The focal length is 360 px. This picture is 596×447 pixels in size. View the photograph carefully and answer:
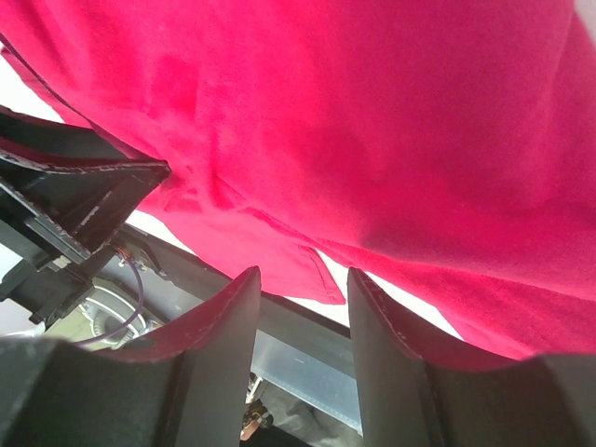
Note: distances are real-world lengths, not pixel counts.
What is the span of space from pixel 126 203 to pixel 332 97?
0.178m

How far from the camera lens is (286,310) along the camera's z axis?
41.6 cm

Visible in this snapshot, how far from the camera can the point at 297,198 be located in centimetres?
16.7

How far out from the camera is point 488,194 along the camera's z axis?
0.407 ft

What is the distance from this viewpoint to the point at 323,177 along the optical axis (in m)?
0.154

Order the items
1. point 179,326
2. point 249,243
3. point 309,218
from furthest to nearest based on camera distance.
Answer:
point 249,243, point 309,218, point 179,326

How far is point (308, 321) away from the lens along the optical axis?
409 millimetres

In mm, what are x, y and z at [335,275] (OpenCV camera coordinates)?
(33, 34, 296)

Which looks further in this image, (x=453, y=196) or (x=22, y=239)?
(x=22, y=239)

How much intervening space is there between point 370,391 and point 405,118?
89mm

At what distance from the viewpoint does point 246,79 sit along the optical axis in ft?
0.458

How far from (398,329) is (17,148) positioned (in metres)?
0.208

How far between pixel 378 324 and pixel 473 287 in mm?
121

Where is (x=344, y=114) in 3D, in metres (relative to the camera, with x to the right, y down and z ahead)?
(0.018, -0.045, 0.131)

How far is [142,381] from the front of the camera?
50 millimetres

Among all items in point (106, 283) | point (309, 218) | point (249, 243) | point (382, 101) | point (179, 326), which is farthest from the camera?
point (106, 283)

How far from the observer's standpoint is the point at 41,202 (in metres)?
0.199

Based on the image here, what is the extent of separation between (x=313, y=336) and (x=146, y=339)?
378 millimetres

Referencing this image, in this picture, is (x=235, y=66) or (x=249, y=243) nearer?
(x=235, y=66)

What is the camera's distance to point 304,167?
156 mm

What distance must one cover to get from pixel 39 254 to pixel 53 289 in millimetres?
312

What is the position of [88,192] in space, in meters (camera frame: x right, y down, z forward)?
(-0.131, -0.027, 0.220)

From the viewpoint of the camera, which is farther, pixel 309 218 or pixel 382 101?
pixel 309 218
